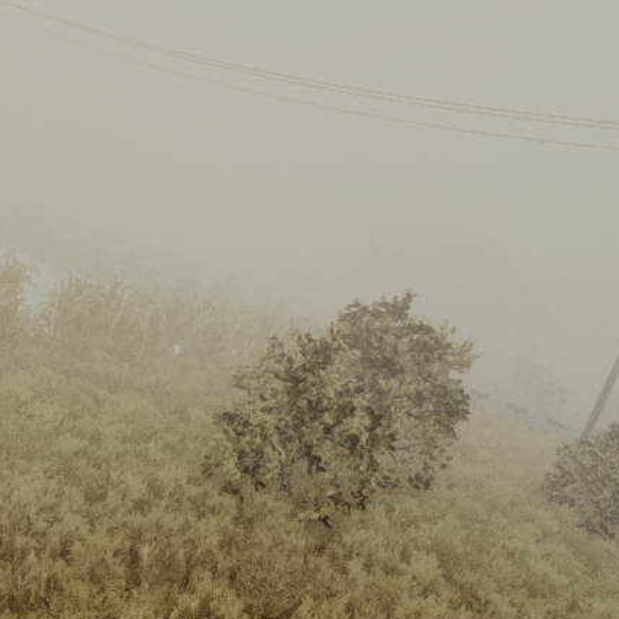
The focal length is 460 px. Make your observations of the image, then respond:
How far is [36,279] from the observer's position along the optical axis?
22410 mm

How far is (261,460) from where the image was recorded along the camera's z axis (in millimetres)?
6451

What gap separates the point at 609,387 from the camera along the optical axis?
16723 millimetres

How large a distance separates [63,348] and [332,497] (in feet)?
23.4

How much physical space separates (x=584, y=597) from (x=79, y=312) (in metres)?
11.1

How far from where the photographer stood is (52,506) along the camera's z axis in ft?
16.9

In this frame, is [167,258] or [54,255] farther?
[167,258]

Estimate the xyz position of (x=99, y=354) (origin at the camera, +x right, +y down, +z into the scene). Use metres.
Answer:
(-4.63, 1.04, 10.21)

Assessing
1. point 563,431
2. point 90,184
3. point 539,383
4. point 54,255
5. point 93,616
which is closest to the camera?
point 93,616

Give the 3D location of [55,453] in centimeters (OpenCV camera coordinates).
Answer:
(-338, 194, 609)

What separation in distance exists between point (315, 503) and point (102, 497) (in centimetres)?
301

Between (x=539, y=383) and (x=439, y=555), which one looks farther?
(x=539, y=383)

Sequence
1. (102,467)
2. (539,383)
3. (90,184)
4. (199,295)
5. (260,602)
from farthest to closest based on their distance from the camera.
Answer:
1. (90,184)
2. (539,383)
3. (199,295)
4. (102,467)
5. (260,602)

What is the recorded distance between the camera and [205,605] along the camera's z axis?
180 inches

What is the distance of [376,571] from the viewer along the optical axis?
5.90m

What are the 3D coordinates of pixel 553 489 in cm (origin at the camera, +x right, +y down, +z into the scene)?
(601, 447, 1113)

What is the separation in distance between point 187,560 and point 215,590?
631 millimetres

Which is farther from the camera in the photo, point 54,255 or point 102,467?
point 54,255

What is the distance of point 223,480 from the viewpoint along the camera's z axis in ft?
24.6
